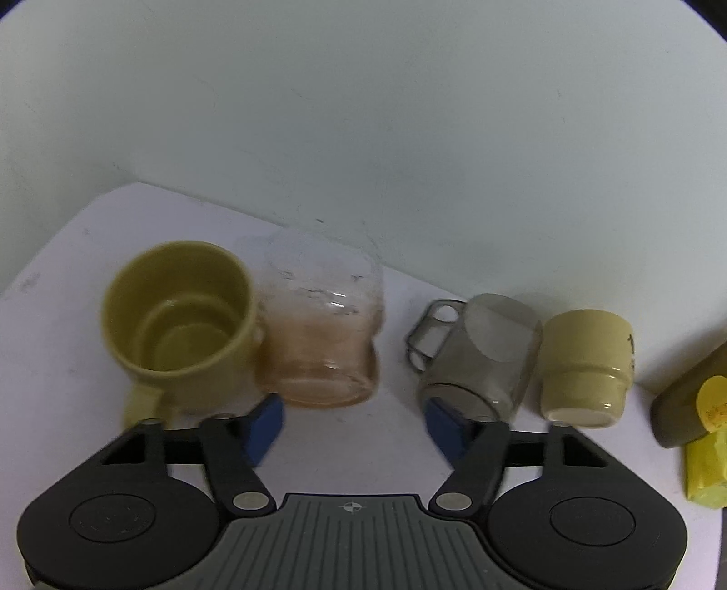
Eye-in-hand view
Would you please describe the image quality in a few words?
Dim, soft and slightly blurry
How far is the grey cup at (x=481, y=354) from me, looking through this camera?
0.202 m.
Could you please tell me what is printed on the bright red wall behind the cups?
The wall behind the cups is actually a plain pale grey, with nothing printed on it.
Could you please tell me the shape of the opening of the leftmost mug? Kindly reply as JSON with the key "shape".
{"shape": "round"}
Find the depth of the spot at (x=442, y=131).
0.209 m.
